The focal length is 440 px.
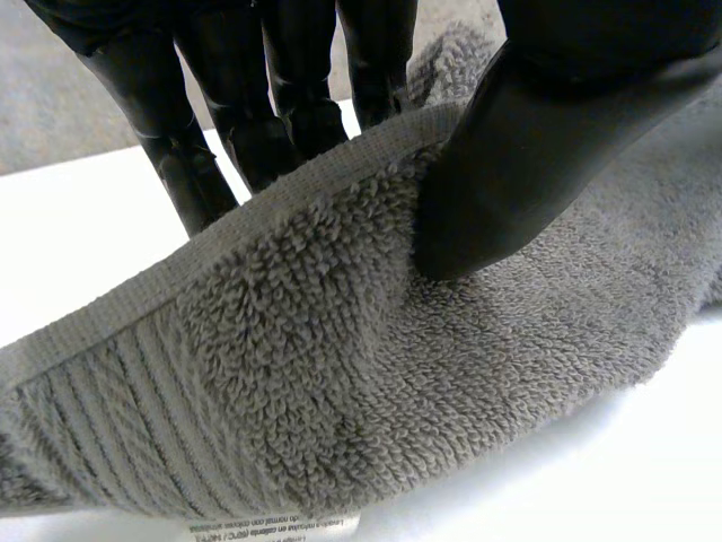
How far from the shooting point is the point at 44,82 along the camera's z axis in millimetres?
491

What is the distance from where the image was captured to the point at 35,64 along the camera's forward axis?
480mm

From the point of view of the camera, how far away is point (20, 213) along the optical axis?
1.507 ft

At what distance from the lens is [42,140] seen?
51.6 centimetres

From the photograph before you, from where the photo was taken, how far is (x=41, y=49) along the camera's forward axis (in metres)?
0.47

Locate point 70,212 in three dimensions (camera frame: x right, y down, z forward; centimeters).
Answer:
(-30.4, -6.5, 45.8)

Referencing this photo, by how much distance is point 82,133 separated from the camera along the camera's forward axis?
1.736 feet

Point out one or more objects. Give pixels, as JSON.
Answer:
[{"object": "white care label", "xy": [272, 526]}, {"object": "towel", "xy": [372, 360]}]

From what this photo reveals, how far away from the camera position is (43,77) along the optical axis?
48.8 centimetres

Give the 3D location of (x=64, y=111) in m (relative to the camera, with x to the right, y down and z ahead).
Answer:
(-0.346, -0.191, 0.511)

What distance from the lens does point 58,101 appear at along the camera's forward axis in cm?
50.4
